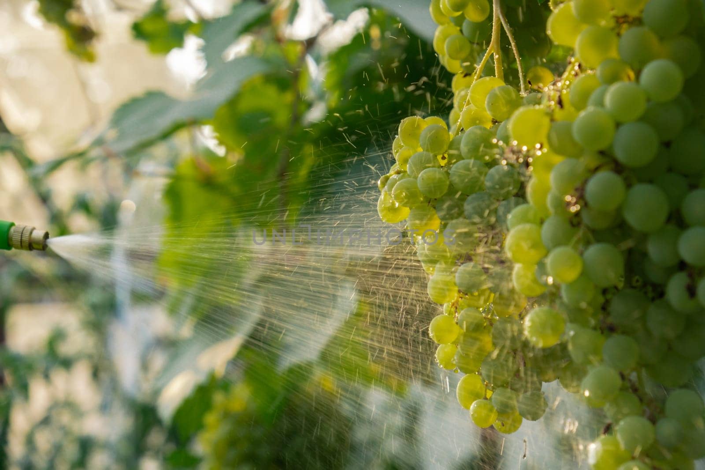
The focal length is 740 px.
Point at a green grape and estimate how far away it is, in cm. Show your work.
Pixel: (645, 207)
Edges: (641, 183), (649, 232)
Apparent size = sqrt((649 - 641)**2 + (232 - 183)**2) = 50 px
Physical size ~ 1.7 cm
Depth = focal length * physical size / apparent size = 740 * 1.7 / 50 = 25.2 cm
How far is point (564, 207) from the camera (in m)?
0.264
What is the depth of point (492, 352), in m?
0.302
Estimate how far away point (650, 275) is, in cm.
26.0
